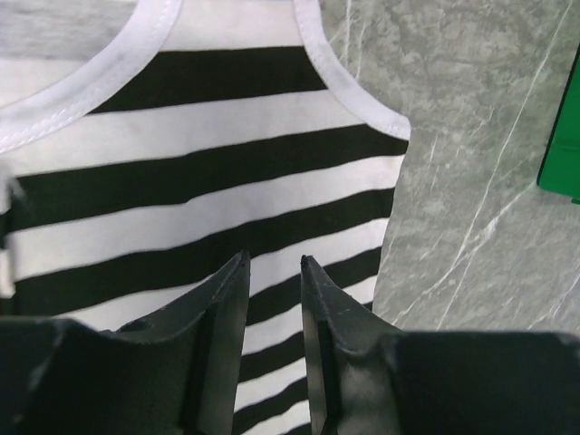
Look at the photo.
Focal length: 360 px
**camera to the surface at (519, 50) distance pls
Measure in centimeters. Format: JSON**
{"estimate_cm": 23.6}

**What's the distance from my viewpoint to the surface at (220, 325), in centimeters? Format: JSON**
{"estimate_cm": 8.6}

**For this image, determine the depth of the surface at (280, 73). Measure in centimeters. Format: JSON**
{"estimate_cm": 15.9}

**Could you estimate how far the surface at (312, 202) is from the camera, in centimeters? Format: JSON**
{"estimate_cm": 18.9}

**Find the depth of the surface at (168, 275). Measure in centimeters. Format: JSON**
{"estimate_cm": 16.1}

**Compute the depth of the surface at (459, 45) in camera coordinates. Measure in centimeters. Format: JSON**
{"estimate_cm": 20.8}

